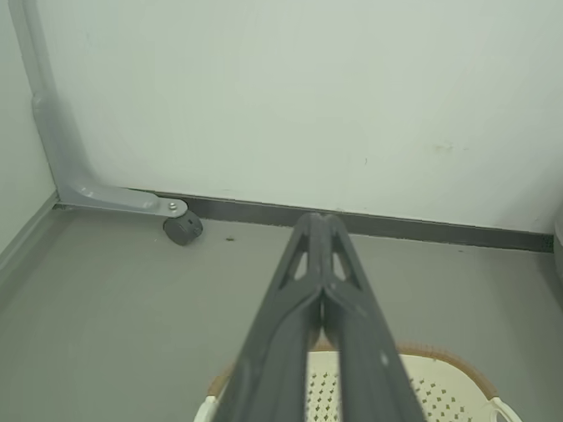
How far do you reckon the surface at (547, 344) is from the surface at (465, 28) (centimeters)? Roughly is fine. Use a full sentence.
The surface at (465, 28) lies at a distance from the surface at (547, 344) of about 53 cm.
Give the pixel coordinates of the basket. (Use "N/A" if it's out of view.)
(449, 414)
